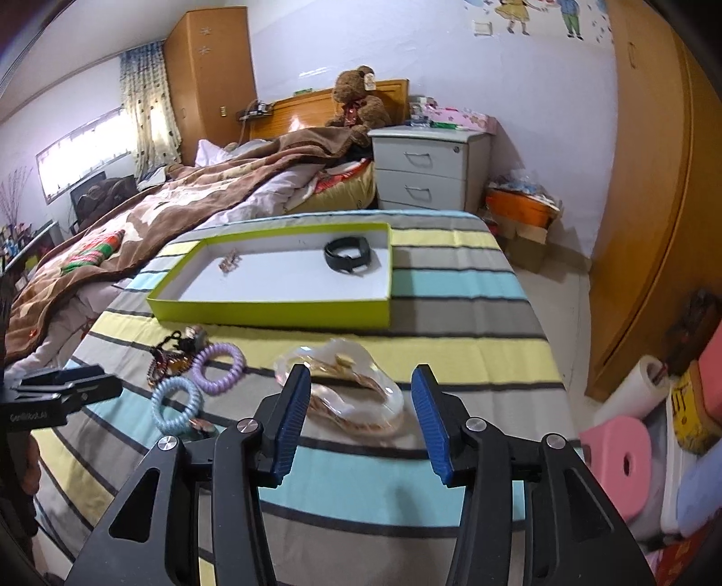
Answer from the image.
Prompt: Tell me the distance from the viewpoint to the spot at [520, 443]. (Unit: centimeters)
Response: 6.9

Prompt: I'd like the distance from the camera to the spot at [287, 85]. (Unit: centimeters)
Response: 155.9

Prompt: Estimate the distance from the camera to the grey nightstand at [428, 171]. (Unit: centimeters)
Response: 92.7

